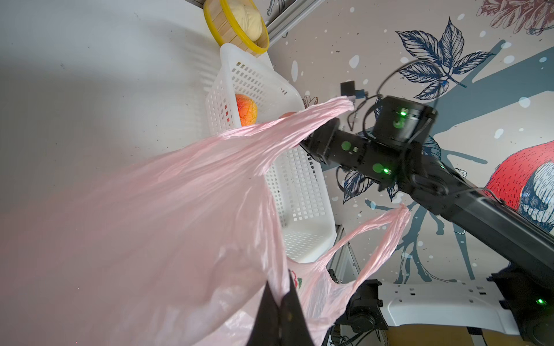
Find the depth of the point at (381, 166).
305 millimetres.
Estimate the true distance between the point at (83, 13) and the point at (198, 97).
168 millimetres.
What's the depth to the point at (421, 75)?
544 millimetres.
Compute the depth of the point at (454, 214) in camera coordinates.
274 millimetres.
whats closer to the camera the point at (83, 13) or the point at (198, 97)
The point at (83, 13).
